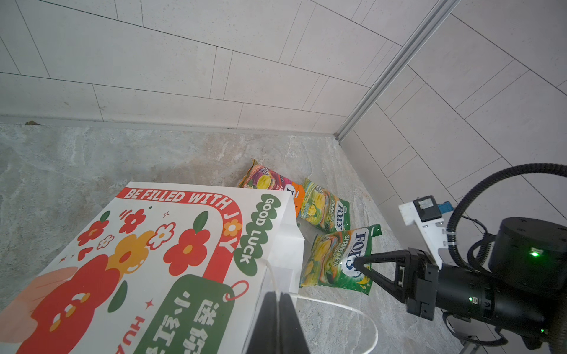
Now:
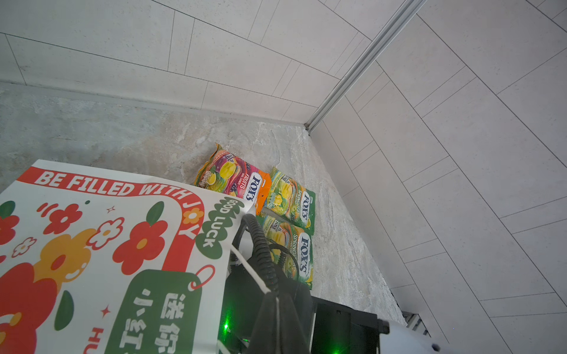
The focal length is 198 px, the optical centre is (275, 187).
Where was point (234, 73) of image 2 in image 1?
[267, 93]
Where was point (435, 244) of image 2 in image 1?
hidden
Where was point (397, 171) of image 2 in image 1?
[438, 176]
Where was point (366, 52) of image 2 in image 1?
[396, 58]
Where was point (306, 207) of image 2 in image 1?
[341, 217]
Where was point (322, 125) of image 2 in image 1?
[353, 134]
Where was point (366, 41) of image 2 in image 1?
[396, 47]
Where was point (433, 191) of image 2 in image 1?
[484, 197]
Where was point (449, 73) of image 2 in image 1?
[494, 69]
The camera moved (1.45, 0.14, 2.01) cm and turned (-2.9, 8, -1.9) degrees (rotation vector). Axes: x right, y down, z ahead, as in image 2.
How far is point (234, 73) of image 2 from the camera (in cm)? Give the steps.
Match in image 1: (267, 93)
Lens distortion: small, but non-square pixels can throw off triangulation
Depth ≈ 52.8 cm
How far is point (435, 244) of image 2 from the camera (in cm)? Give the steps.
Match in image 1: hidden, so can't triangulate
Depth ≈ 55.8 cm
